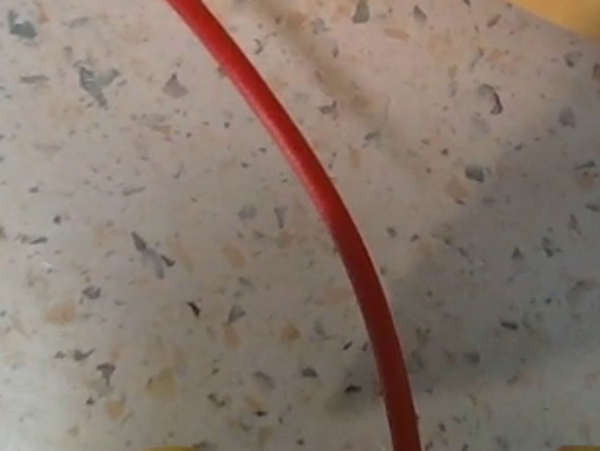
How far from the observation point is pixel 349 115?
10.5 cm

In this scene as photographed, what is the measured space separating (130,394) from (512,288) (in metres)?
0.054

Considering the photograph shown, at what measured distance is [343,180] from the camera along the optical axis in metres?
0.105

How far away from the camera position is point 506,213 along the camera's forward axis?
0.348 feet

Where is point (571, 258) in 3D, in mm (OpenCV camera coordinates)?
(39, 5, 107)

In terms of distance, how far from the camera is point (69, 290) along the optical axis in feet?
0.343

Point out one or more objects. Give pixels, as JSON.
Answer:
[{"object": "strand", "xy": [392, 410]}]

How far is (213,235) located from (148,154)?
0.045ft

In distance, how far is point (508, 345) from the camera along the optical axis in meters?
0.107

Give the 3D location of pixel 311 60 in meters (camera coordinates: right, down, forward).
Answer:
(0.002, -0.022, 0.104)

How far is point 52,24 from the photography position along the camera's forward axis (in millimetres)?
103

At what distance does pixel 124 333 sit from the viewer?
0.345 ft

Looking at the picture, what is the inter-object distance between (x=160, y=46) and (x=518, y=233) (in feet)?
0.181

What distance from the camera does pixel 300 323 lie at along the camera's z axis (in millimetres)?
106

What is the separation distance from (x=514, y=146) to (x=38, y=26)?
0.217ft
